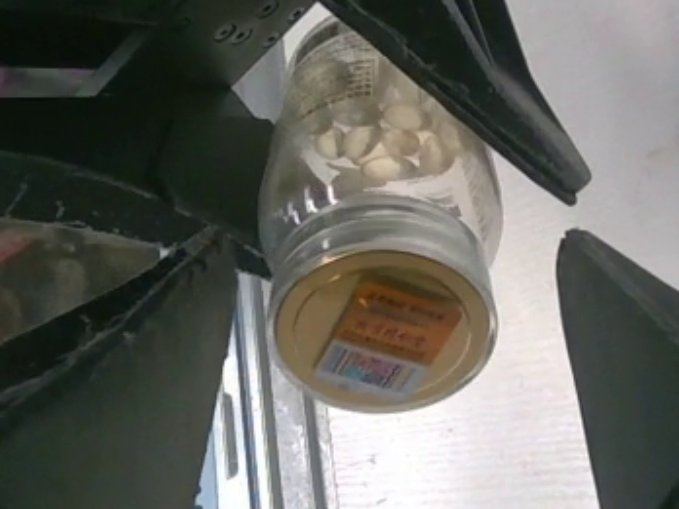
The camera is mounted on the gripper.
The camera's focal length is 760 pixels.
Q1. Looking at this photo, what's the depth of the bottle (mm)?
A1. 134 millimeters.

